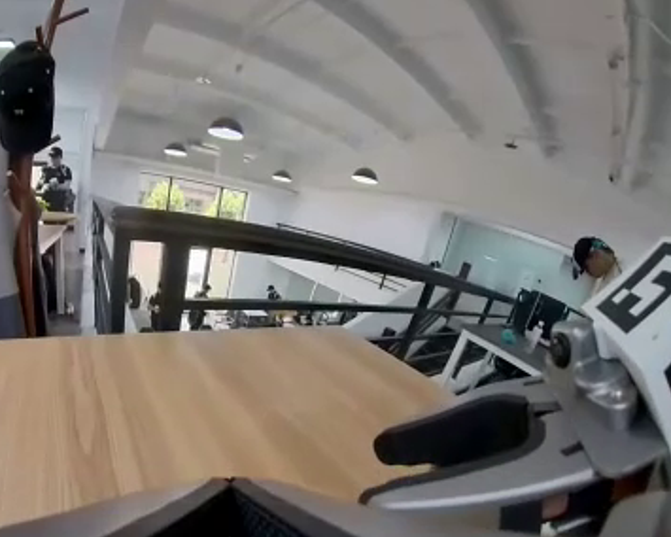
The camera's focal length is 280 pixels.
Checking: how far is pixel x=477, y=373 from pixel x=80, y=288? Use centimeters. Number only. 406.4
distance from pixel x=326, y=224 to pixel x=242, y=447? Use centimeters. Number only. 688.7
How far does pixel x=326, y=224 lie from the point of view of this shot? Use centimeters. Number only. 707.2
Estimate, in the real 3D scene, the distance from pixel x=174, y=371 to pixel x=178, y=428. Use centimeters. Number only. 14.7
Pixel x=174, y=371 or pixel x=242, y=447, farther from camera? pixel x=174, y=371
